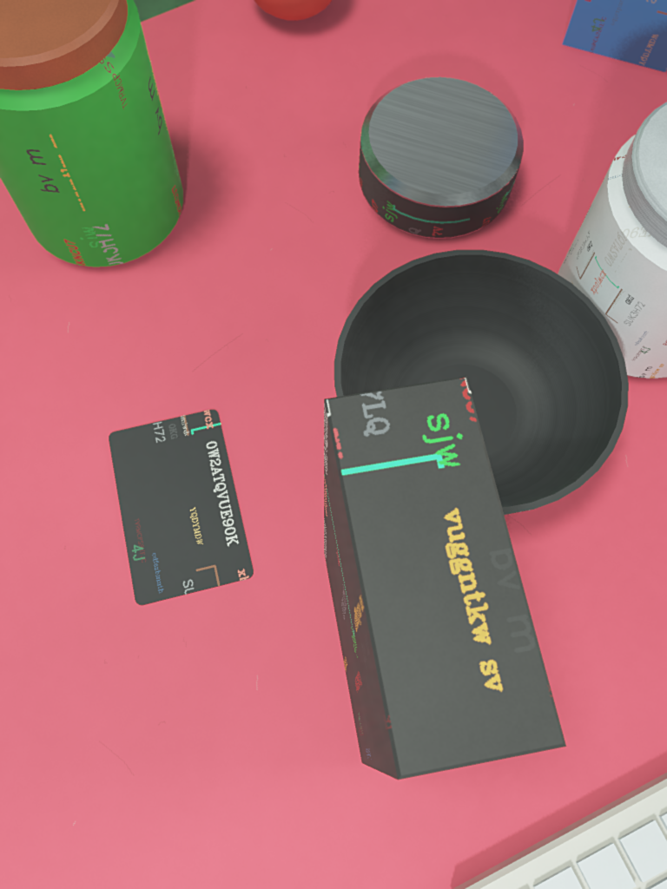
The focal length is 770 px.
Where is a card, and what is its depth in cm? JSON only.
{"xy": [179, 507], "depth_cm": 36.0}
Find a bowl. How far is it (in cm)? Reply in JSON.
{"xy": [508, 358], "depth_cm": 38.4}
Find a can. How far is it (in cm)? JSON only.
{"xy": [439, 157], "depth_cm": 39.3}
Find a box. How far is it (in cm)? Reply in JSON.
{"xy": [428, 586], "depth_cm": 17.8}
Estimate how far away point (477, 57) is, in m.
0.465
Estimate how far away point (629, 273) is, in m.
0.325
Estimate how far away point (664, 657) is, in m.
0.338
